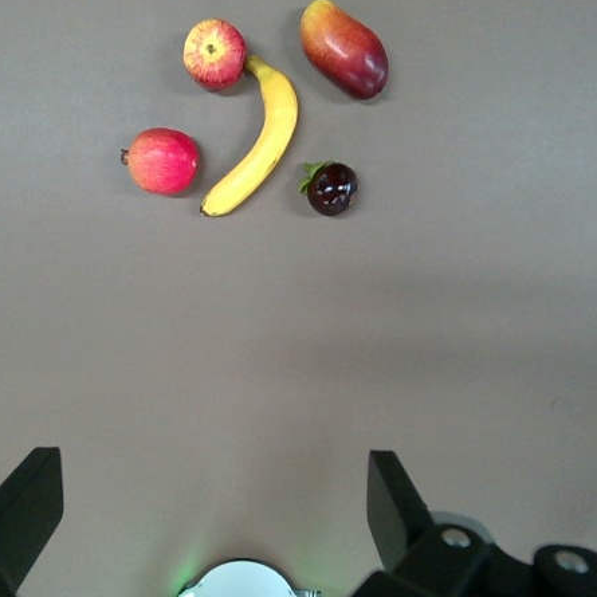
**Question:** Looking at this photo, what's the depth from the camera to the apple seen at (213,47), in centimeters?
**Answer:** 55.2cm

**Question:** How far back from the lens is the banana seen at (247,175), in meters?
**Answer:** 0.597m

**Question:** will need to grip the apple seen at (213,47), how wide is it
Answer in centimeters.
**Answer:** 7.1cm

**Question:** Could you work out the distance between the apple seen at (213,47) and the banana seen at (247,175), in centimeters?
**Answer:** 14.0cm

